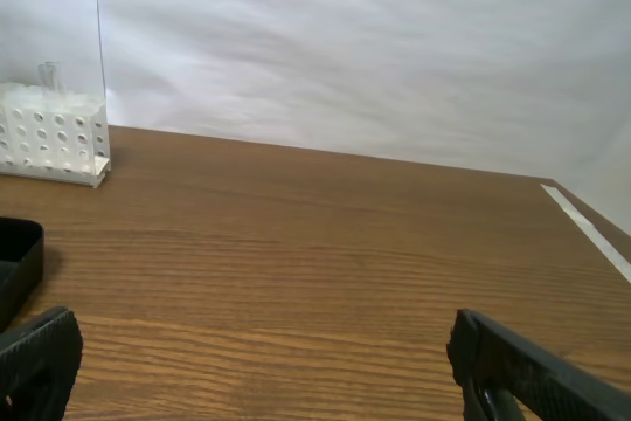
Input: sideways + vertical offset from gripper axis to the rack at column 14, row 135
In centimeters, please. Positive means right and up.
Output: -28.1, -4.8
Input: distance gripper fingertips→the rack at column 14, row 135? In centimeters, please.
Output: 43.8
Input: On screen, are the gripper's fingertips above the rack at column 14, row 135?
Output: no
